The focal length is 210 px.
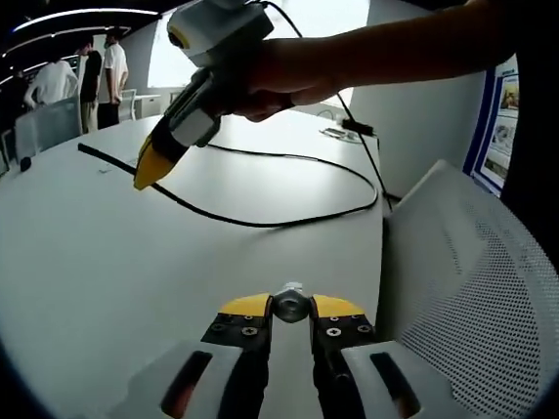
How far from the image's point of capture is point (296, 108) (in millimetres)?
2380

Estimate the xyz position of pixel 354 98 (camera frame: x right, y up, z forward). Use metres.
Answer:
(0.822, 1.239, 1.947)

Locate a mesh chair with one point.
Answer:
[472, 300]

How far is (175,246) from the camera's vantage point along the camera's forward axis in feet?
0.756

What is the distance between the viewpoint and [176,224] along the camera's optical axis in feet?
0.871

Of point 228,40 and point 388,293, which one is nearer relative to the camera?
point 228,40

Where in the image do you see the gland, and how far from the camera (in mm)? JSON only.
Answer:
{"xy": [288, 302], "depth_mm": 112}

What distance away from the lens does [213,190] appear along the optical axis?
0.357 metres

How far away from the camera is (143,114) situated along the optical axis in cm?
259.6

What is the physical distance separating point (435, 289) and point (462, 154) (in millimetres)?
2439

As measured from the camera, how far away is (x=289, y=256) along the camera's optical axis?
255 millimetres

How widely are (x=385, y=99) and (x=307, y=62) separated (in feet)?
7.448

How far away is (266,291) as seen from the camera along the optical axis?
0.204 m

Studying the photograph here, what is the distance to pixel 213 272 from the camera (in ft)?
0.695

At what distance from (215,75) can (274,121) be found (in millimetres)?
1054

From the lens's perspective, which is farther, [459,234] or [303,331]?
[459,234]

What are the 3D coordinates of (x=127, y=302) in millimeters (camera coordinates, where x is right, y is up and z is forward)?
(-153, -94, 149)

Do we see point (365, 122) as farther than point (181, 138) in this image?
Yes

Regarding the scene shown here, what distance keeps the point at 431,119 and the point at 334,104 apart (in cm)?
115.7
